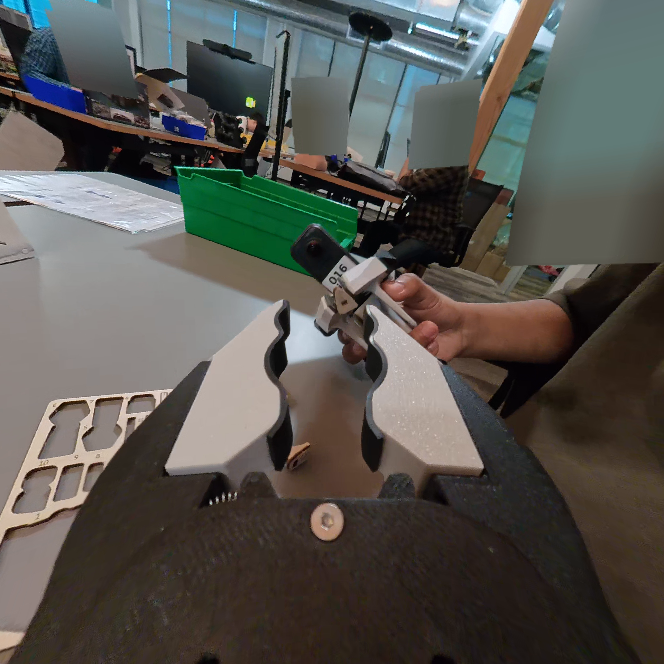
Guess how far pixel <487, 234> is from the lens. 3.91 m
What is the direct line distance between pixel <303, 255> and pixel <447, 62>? 6.20 m
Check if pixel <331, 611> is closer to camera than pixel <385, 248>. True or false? true
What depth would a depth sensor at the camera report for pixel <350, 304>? 0.16 m
